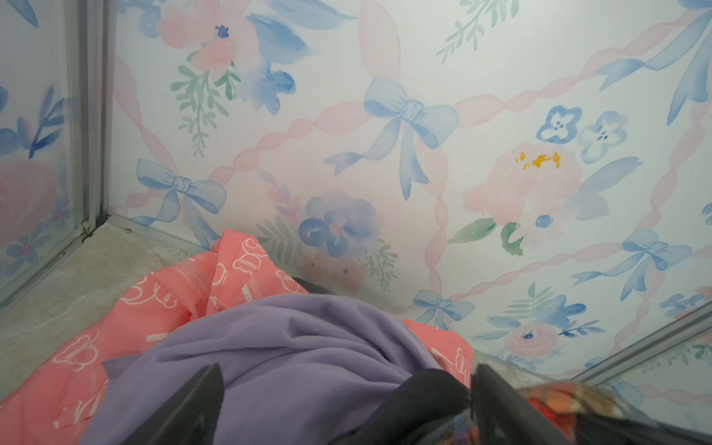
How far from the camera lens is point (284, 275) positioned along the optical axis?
33.1 centimetres

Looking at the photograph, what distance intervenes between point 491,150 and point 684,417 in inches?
28.46

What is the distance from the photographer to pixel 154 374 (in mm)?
204

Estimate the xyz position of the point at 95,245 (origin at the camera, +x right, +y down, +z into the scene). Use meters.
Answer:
(-0.399, 0.032, 0.425)

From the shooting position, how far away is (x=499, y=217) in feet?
1.73

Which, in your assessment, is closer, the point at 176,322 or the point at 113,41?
the point at 176,322

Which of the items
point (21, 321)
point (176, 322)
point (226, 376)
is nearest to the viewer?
point (226, 376)

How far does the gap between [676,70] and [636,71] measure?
5.3 centimetres

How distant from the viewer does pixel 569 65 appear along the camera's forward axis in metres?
0.39

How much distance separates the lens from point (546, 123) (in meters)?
0.43

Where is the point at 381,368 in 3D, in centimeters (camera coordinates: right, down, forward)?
(2.1, 11.3, 23.9)

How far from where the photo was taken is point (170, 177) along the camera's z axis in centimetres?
46.0

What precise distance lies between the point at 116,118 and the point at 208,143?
12.9cm

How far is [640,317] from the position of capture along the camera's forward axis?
68.3 centimetres

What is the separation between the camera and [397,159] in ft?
1.51

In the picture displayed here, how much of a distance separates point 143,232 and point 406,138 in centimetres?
47.5

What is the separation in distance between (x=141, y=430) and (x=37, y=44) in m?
0.43

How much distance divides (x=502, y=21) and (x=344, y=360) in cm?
41.1

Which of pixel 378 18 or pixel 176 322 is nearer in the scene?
pixel 176 322

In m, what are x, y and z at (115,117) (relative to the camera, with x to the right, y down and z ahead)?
(-0.353, -0.145, 0.404)

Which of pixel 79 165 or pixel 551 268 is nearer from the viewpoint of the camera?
pixel 79 165

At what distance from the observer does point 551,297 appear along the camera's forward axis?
64.4 cm

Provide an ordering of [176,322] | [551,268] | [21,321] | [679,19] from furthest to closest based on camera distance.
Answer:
[551,268] → [679,19] → [21,321] → [176,322]
